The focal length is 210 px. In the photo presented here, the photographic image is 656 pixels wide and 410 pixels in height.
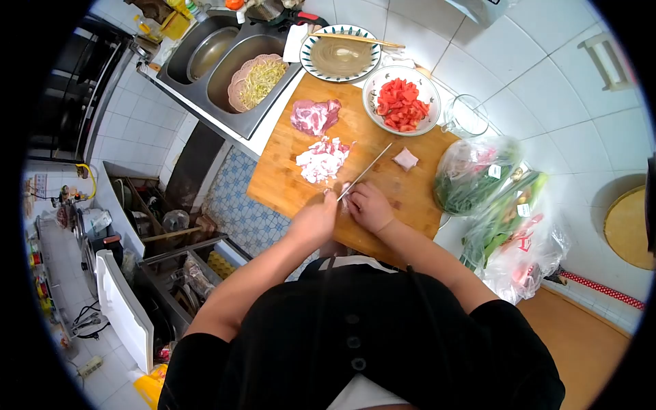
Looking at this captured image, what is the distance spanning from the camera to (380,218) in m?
0.426

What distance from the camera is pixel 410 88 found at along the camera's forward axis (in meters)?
0.431

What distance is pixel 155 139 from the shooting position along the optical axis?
1.063 m

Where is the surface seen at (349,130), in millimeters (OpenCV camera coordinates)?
(16, -176, 476)

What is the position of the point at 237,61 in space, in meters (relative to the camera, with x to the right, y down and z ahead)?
(-0.372, -0.507, 0.545)

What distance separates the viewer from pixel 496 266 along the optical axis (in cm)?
40.7

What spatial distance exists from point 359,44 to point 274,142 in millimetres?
347

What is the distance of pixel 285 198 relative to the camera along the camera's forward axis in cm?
49.0

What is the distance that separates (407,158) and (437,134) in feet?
0.358

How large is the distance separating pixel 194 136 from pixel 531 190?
1.841 meters

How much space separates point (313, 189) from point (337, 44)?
1.302ft

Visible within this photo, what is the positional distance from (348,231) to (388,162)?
0.188m

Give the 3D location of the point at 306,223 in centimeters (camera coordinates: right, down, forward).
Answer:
(-6.2, 3.1, 36.2)

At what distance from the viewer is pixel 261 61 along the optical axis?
59.8 cm

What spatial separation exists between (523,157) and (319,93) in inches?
23.81

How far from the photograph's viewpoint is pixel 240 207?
4.333 feet

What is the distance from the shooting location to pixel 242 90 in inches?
25.01

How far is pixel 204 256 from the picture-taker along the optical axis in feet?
4.351
